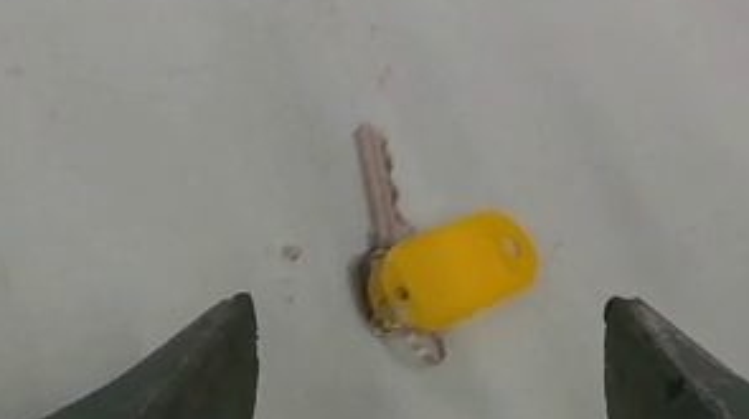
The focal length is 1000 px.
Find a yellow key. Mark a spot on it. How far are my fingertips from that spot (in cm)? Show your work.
Where the fingertips would meet: at (427, 311), depth ≈ 14.9 cm
Yellow key: at (463, 267), depth ≈ 23.2 cm
Ahead = object depth - fingertip depth = 23.2 - 14.9 = 8.3 cm
Right of the fingertips ≈ 0.7 cm
Down from the fingertips ≈ 0.0 cm
Distance = √(ahead² + right² + down²) = √(8.3² + 0.7² + 0.0²) = 8.3 cm
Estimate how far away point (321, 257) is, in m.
0.225
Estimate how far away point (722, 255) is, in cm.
29.4
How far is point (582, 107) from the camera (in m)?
0.295
